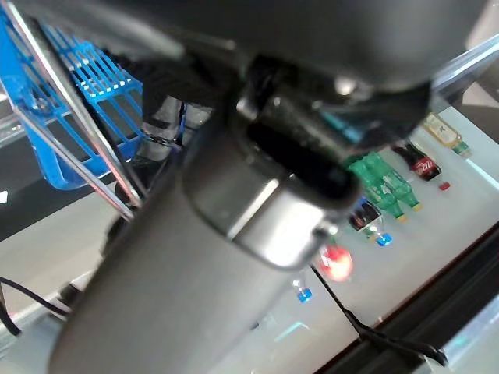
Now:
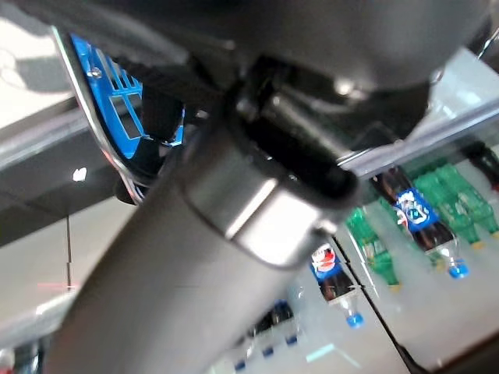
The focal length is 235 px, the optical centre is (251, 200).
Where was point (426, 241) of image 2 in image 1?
[357, 222]
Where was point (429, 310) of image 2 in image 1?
[367, 277]
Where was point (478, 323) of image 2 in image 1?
[406, 282]
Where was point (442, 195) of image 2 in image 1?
[370, 180]
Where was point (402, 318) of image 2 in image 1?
[347, 287]
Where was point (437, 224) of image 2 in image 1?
[364, 205]
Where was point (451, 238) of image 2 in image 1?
[376, 216]
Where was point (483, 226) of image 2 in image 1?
[404, 202]
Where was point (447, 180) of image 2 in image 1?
[373, 166]
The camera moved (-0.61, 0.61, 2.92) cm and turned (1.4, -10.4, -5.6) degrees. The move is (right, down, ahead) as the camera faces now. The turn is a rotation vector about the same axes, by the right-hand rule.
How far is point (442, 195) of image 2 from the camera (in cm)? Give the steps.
In image 1: (370, 180)
Lens distortion: small
Without the rotation = (370, 180) rotated by (-1.4, 10.4, 5.6) degrees = (431, 199)
Shift in x = 431 - 442 = -11 px
Pixels from centre = 431 - 251 = 180 px
Depth = (focal length × move right - pixels from centre × move ahead) / shift = (235 × (-0.61) - 180 × 2.92) / (-11) = (-143.35 - 525.6) / (-11) = -668.95 / (-11) = 60.8 cm
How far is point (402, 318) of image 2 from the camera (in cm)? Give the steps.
In image 1: (347, 287)
Lens distortion: small
Without the rotation = (347, 287) rotated by (-1.4, 10.4, 5.6) degrees = (392, 314)
Shift in x = 392 - 402 = -10 px
Pixels from centre = 392 - 251 = 141 px
Depth = (focal length × move right - pixels from centre × move ahead) / shift = (235 × (-0.61) - 141 × 2.92) / (-10) = (-143.35 - 411.72) / (-10) = -555.07 / (-10) = 55.5 cm
